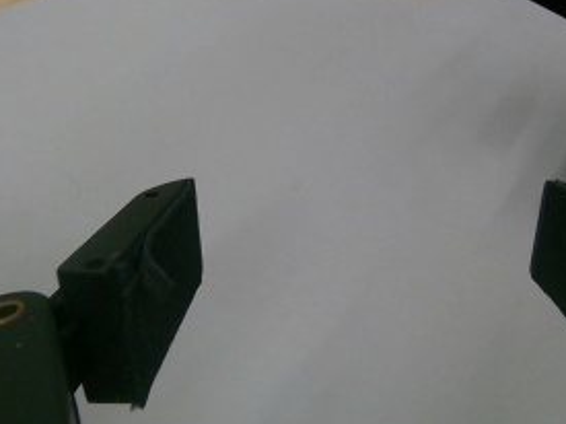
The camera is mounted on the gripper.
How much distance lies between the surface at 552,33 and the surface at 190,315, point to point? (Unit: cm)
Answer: Close to 45.1 cm.
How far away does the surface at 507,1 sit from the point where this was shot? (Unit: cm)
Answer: Depth: 45.8 cm.
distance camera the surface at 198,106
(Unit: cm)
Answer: Close to 30.4 cm.
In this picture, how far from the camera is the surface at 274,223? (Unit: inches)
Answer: The camera is 10.2 in from the surface at 274,223.
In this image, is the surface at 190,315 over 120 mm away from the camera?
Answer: Yes.
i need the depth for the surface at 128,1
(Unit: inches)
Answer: Maybe 14.1 in.
